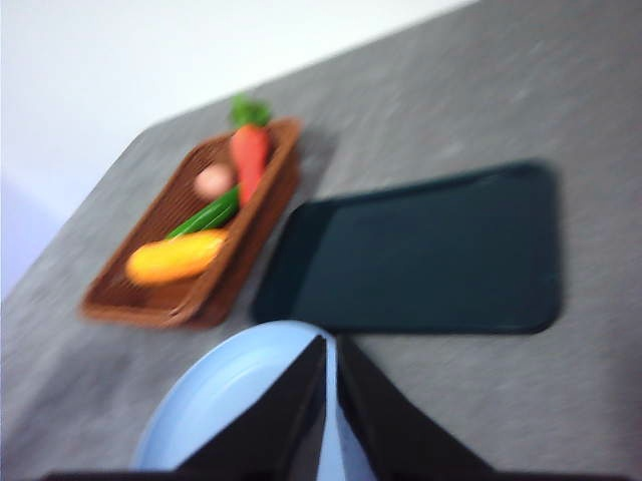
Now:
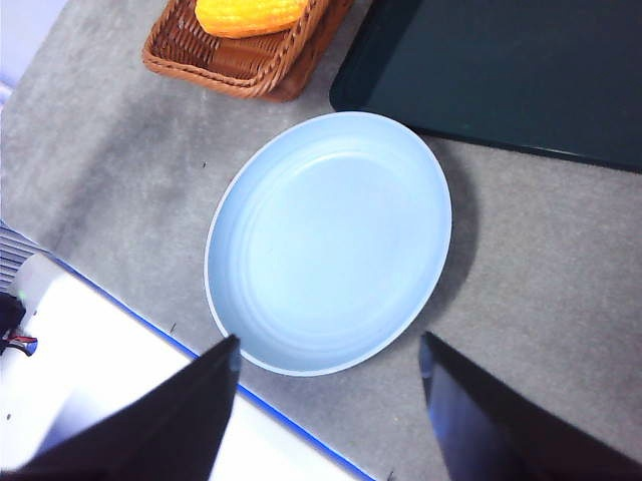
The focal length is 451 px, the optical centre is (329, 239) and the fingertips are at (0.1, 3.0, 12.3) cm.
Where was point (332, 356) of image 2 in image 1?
out of view
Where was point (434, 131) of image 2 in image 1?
[347, 327]
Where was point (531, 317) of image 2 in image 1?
out of view
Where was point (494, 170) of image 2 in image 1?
[397, 355]
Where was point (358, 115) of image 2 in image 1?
[270, 327]
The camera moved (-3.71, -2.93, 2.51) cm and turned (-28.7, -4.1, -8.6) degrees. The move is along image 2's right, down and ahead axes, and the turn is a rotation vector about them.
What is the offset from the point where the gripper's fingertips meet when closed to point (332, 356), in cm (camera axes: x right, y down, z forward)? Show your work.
Match in image 1: out of view, so can't triangulate
Depth ≈ 29.4 cm
Right of the camera = (x - centre x) · depth / focal length = (332 - 329) · 29.4 / 451 = 0.2 cm
Down from the camera = (y - centre y) · depth / focal length = (356 - 239) · 29.4 / 451 = 7.6 cm
From the fingertips = (right, down, depth) - fingertips = (0.2, 7.6, 29.4) - (0.1, 3.0, 12.3) = (0.1, 4.6, 17.1) cm
Between the fingers? no
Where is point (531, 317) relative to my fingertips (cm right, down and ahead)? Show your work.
Match in image 1: out of view, so can't triangulate
Depth ≈ 26.2 cm
Right of the camera = (x - centre x) · depth / focal length = (531 - 329) · 26.2 / 451 = 11.7 cm
Down from the camera = (y - centre y) · depth / focal length = (317 - 239) · 26.2 / 451 = 4.5 cm
From the fingertips = (right, down, depth) - fingertips = (11.7, 4.5, 26.2) - (0.1, 3.0, 12.3) = (11.6, 1.5, 13.9) cm
Between the fingers? no
